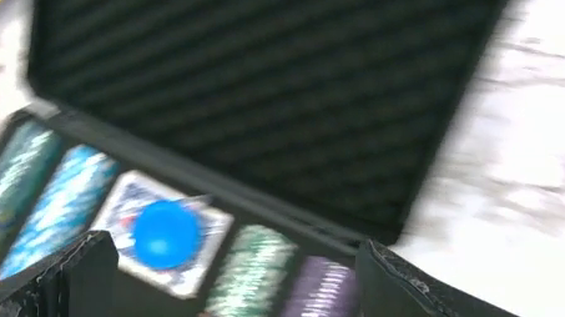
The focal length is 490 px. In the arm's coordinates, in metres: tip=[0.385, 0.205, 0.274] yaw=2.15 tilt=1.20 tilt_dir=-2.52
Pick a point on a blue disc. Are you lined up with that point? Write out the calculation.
Blue disc: pixel (166, 231)
Where the gripper would land if lowered vertically: (276, 313)
Error right in the picture ≈ -0.073 m
Error up in the picture ≈ 0.055 m
Picture right, in the arm's axes = (cos(yaw), sin(yaw)) = (cos(2.15), sin(2.15)) = (-0.547, 0.837)
Picture up, in the arm's axes = (-sin(yaw), cos(yaw)) = (-0.837, -0.547)
Move = error right * picture right + error up * picture up = -0.073 * (-0.547, 0.837) + 0.055 * (-0.837, -0.547) = (-0.006, -0.091) m
Target = tip + move = (0.385, 0.205) + (-0.006, -0.091) = (0.379, 0.114) m
Distance to move = sqrt((-0.006)^2 + (-0.091)^2) = 0.091 m
Lined up (within 0.02 m)? 0.091 >= 0.02, so no
